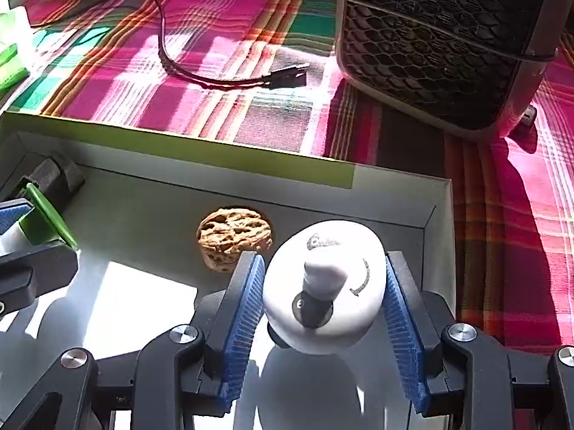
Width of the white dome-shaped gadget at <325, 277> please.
about 3.6 centimetres
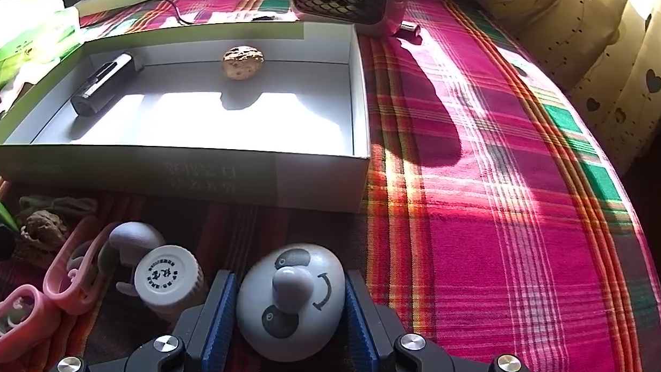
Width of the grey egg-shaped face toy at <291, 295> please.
about 3.6 centimetres
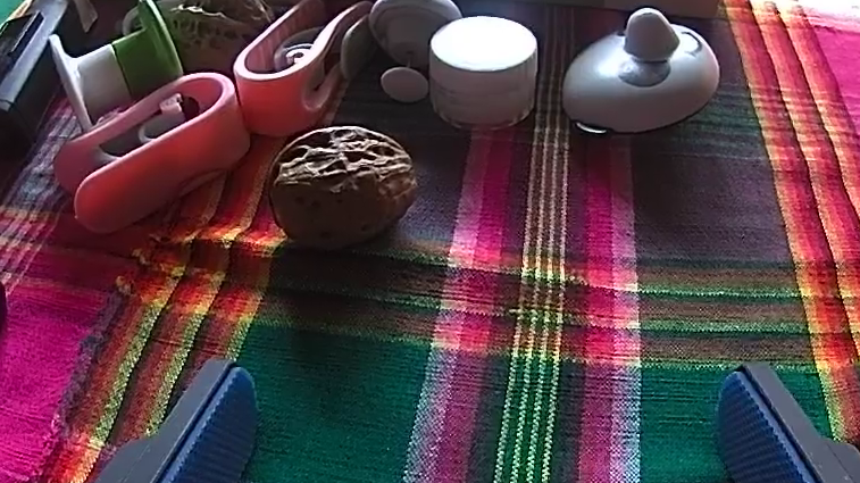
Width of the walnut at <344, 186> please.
about 2.9 centimetres
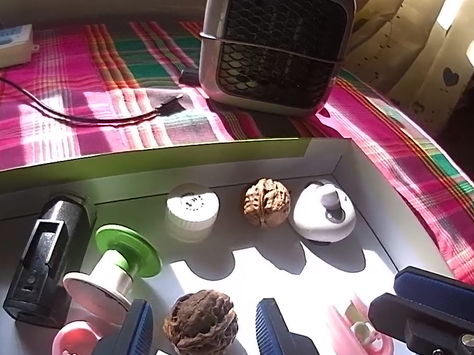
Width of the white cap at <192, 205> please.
about 2.5 centimetres
